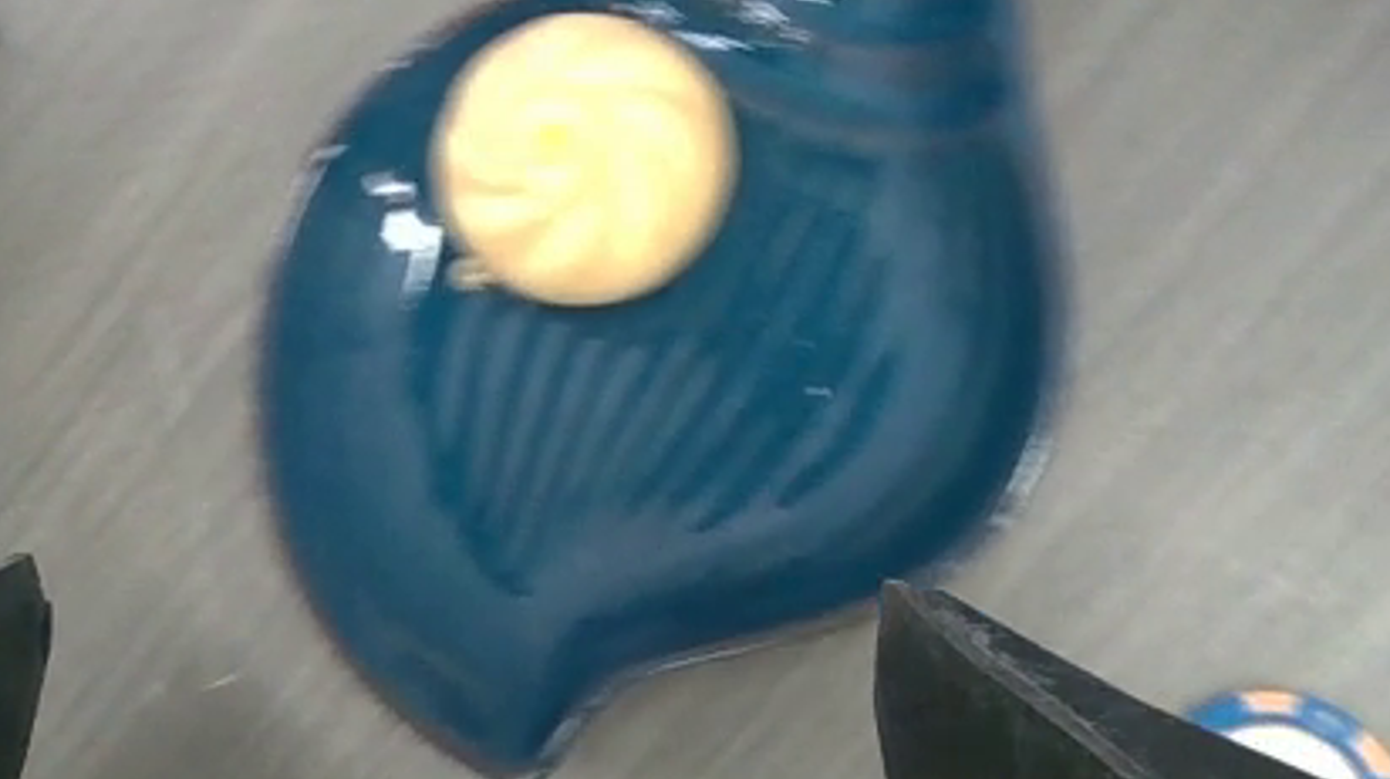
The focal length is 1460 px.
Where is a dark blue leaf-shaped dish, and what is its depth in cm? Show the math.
Location: (662, 433)
Edges: (278, 530), (1029, 99)
Size in the image = sqrt((1029 - 278)**2 + (530 - 99)**2) = 866 px
True size ~ 16.9 cm
Distance = focal length * true size / size in the image = 1460 * 16.9 / 866 = 28.5 cm
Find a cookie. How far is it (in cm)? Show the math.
Location: (588, 153)
Edges: (433, 160), (733, 160)
Size in the image = 733 - 433 = 300 px
True size ~ 6.0 cm
Distance = focal length * true size / size in the image = 1460 * 6.0 / 300 = 29.2 cm
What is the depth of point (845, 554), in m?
0.275
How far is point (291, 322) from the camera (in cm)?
31.2
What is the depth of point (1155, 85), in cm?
28.5
